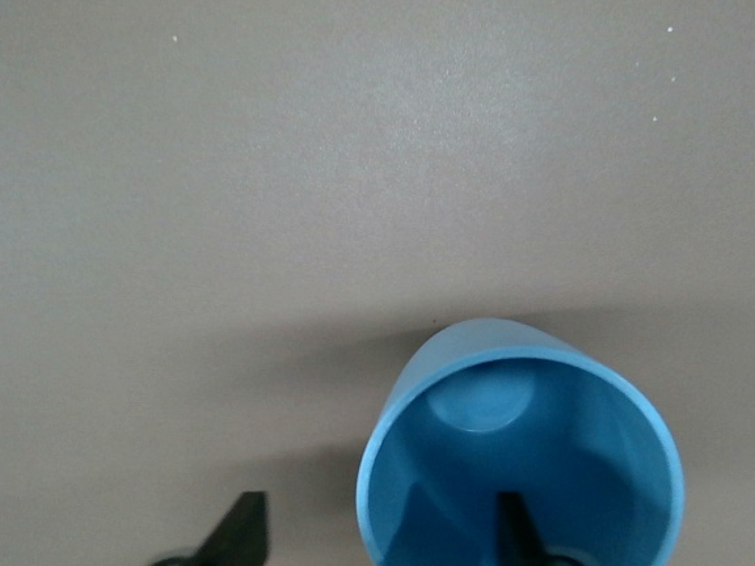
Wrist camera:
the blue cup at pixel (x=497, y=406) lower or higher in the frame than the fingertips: higher
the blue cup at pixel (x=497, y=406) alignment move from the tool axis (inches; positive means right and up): [1.8, 0.8]
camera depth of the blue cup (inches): 8.5
